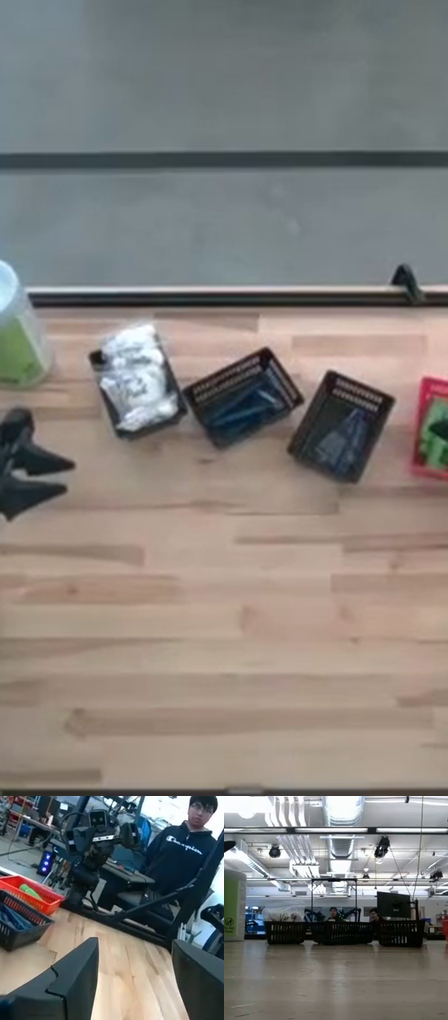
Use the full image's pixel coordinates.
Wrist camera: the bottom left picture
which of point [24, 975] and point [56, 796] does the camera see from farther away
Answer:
point [56, 796]
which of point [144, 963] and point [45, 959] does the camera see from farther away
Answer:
point [144, 963]
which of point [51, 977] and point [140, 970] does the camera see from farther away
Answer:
point [140, 970]
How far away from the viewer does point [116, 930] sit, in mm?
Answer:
869
